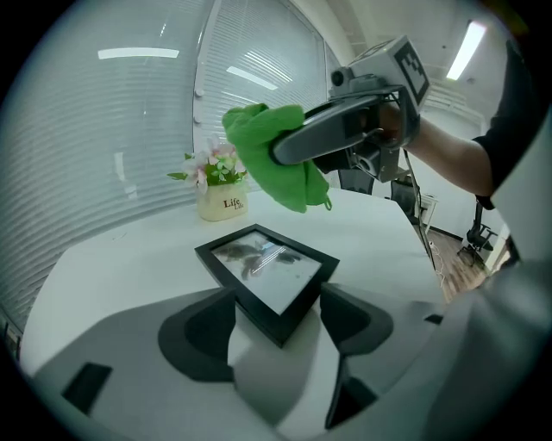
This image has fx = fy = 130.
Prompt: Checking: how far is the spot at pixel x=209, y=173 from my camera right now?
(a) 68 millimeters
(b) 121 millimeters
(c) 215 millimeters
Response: c

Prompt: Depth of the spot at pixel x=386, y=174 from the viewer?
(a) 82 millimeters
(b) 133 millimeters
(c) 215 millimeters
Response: b

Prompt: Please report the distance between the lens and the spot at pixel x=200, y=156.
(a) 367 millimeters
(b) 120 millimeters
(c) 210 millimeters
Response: c

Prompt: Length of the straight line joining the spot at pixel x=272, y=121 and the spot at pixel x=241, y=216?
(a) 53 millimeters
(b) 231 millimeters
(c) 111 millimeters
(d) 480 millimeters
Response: b

